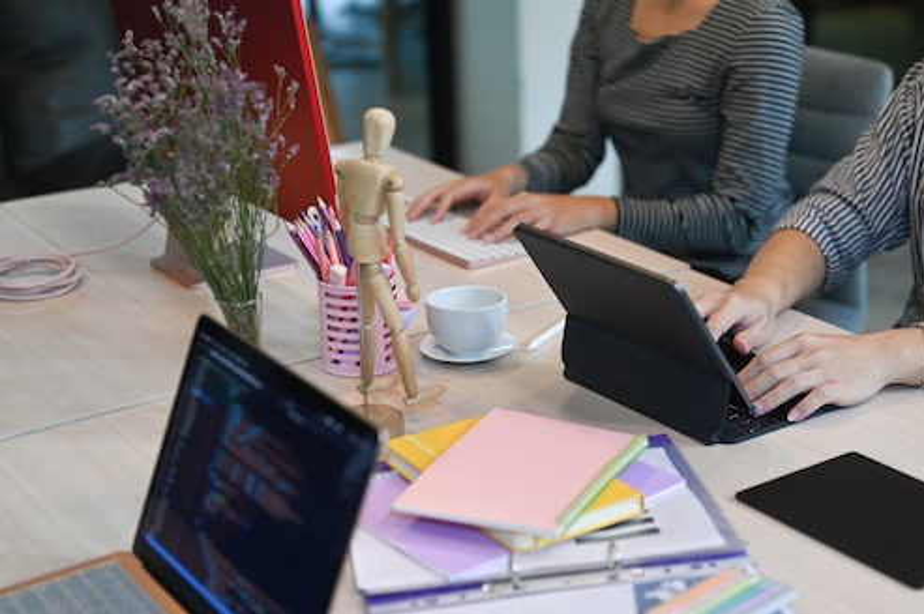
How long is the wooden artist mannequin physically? 0.27 meters
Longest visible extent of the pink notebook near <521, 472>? 0.22 meters
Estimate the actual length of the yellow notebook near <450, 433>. 0.23 meters
